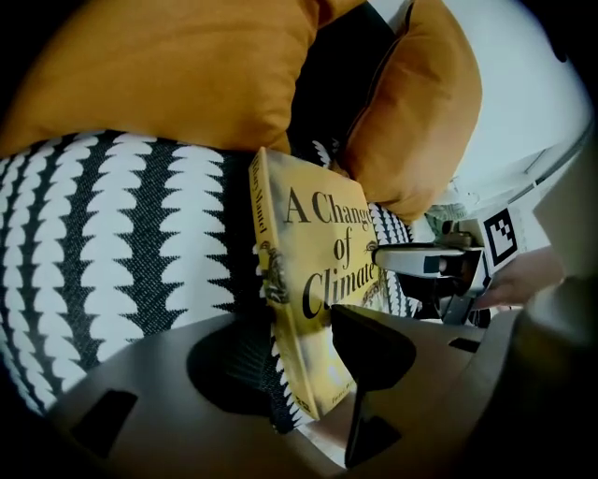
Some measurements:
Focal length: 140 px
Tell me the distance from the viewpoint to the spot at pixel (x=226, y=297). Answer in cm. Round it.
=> approx. 10 centimetres
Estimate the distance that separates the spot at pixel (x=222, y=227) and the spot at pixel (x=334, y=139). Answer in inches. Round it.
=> approx. 11 inches
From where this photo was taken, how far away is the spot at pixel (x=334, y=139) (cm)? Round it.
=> approx. 26 centimetres
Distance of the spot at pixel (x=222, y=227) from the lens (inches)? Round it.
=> approx. 4 inches
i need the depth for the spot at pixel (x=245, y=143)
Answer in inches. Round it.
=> approx. 4 inches
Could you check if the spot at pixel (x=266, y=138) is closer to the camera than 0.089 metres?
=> nope
